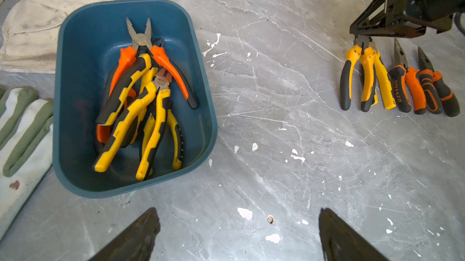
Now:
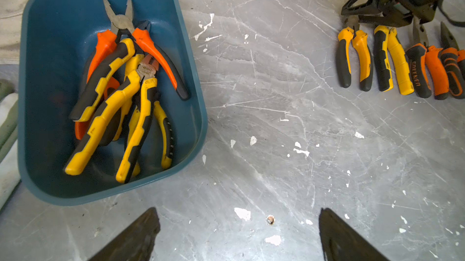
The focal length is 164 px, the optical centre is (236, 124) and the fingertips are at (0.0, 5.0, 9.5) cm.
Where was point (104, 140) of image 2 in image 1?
[124, 142]
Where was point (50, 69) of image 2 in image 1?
[78, 79]
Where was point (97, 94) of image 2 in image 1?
[120, 102]
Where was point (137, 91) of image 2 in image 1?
[152, 100]
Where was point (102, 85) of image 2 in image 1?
[125, 94]
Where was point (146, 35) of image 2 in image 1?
[163, 51]
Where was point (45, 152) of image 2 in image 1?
[73, 151]
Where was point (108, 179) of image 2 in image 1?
[123, 178]
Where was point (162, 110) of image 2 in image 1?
[174, 117]
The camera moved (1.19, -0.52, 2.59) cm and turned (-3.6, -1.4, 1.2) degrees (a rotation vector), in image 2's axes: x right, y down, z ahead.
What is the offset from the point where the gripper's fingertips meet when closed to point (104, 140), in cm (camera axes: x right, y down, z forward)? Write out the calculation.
Match in image 1: (124, 142)
Lens distortion: small
Corrected for the turn = (124, 142) rotated by (3.6, 1.4, -1.2) degrees = (131, 134)
Disparity in x = 131 - 104 = 27 px
Pixels from centre = 131 - 236 = -105 px
Depth = (focal length * move right - pixels from centre * move ahead) / disparity = (164 * 1.19 - (-105) * 2.59) / 27 = (195.16 - (-271.95)) / 27 = 467.11 / 27 = 17.3 cm
Right of the camera = (x - centre x) * depth / focal length = (104 - 236) * 17.3 / 164 = -13.9 cm
Down from the camera = (y - centre y) * depth / focal length = (140 - 124) * 17.3 / 164 = 1.7 cm
Offset = (right, down, depth) - fingertips = (-13.9, 1.7, 17.3) - (0.0, 5.0, 9.5) = (-13.9, -3.3, 7.8) cm
Between the fingers? no
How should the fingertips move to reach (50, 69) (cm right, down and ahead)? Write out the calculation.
Match in image 1: (78, 79)
Lens distortion: small
Corrected for the turn = (78, 79) rotated by (3.6, 1.4, -1.2) degrees = (82, 72)
Disparity in x = 82 - 50 = 32 px
Pixels from centre = 82 - 236 = -154 px
Depth = (focal length * move right - pixels from centre * move ahead) / disparity = (164 * 1.19 - (-154) * 2.59) / 32 = (195.16 - (-398.86)) / 32 = 594.02 / 32 = 18.6 cm
Right of the camera ≈ -21.2 cm
Down from the camera ≈ -5.8 cm
Offset = (right, down, depth) - fingertips = (-21.2, -5.8, 18.6) - (0.0, 5.0, 9.5) = (-21.2, -10.8, 9.1) cm
Between the fingers? no
